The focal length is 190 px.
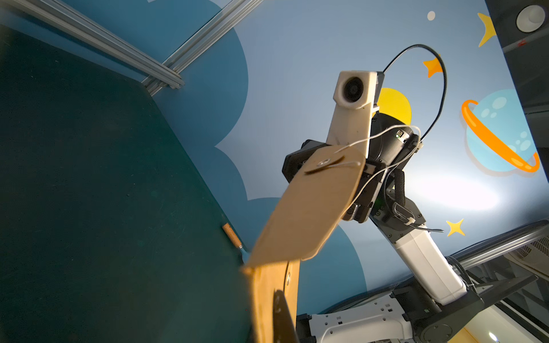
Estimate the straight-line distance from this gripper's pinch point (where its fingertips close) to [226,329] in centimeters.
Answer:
40.4

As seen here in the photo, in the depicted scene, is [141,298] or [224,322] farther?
[224,322]

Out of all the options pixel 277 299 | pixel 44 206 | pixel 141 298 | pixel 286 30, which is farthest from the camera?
pixel 286 30

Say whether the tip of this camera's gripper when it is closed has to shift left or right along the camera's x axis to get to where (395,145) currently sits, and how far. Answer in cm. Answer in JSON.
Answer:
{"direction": "right", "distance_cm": 16.6}

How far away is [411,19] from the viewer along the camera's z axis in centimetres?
53.1

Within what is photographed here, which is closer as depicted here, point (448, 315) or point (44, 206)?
point (44, 206)

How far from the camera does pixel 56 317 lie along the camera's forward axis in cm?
20.2

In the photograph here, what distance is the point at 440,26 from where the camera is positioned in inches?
20.82

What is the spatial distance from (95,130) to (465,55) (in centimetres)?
92.2

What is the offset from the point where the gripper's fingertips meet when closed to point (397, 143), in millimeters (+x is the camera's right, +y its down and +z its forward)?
(169, -104, 159)

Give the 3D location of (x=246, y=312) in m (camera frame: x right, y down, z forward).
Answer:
(-0.062, 0.305, 0.498)

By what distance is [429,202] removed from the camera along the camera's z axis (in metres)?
0.630

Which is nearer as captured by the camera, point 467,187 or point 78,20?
point 78,20

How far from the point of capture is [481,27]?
0.522 meters

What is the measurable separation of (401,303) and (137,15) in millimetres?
811

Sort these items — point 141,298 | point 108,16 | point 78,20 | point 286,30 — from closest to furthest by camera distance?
point 141,298 → point 78,20 → point 108,16 → point 286,30

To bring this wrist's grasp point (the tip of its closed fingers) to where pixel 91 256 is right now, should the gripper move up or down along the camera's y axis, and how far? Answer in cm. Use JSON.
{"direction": "down", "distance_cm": 3.6}

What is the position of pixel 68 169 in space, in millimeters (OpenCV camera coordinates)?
(-297, -24, 281)

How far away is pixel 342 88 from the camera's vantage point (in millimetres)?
199

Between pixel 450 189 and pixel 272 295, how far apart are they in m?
0.783

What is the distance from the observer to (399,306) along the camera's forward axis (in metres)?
0.402

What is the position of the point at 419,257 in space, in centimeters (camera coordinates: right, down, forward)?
(24.9, 11.0, 32.0)

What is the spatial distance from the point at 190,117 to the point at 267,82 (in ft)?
0.892

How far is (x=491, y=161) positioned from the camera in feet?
1.931

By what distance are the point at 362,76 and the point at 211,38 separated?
0.548 m

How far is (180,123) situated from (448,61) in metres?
0.821

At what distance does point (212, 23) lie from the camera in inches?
21.16
